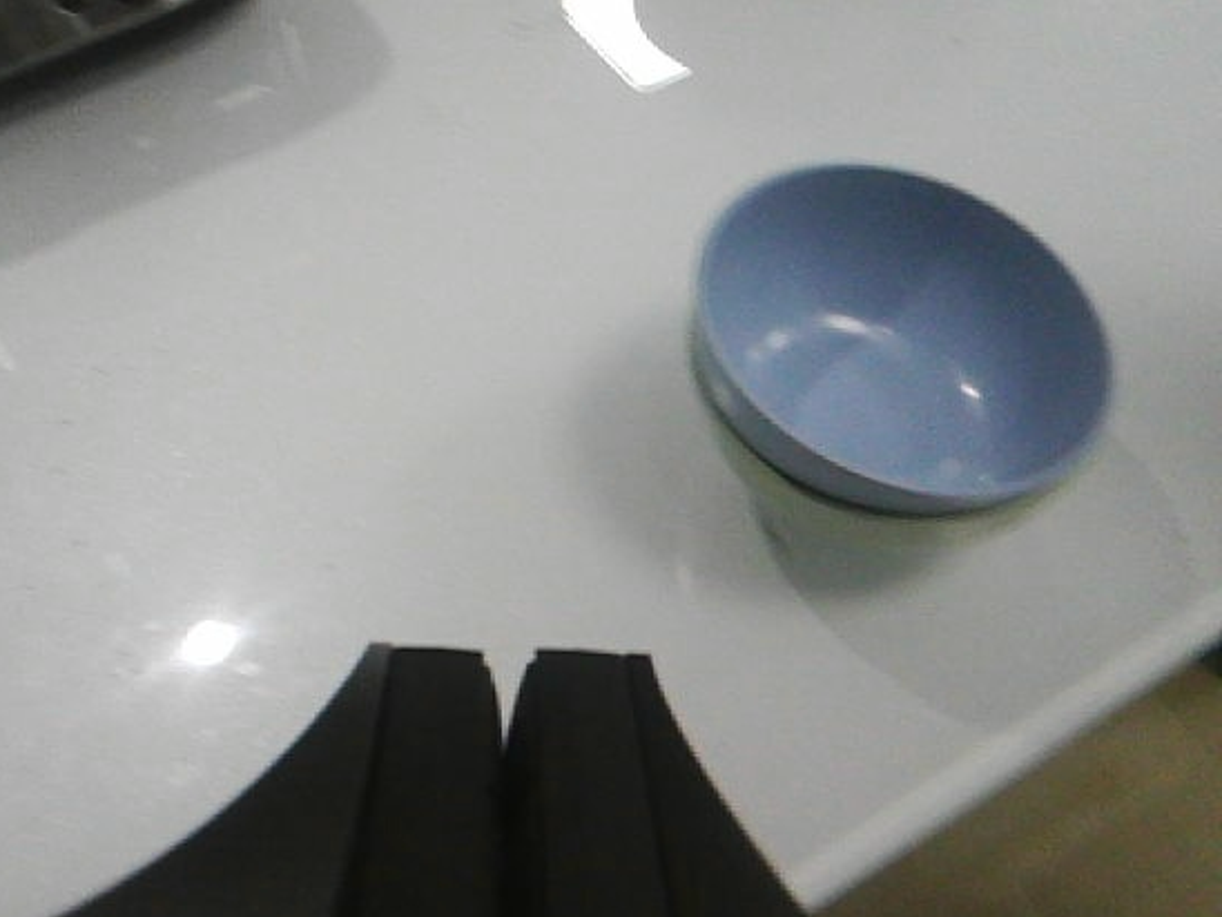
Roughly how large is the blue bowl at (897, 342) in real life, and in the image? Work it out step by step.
True size ~ 13.0 cm
Edge pixels: (698, 302), (1109, 385)
Size in the image = sqrt((1109 - 698)**2 + (385 - 302)**2) = 419 px
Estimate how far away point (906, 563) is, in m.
0.381
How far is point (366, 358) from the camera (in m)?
0.451
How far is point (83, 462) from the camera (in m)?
0.435
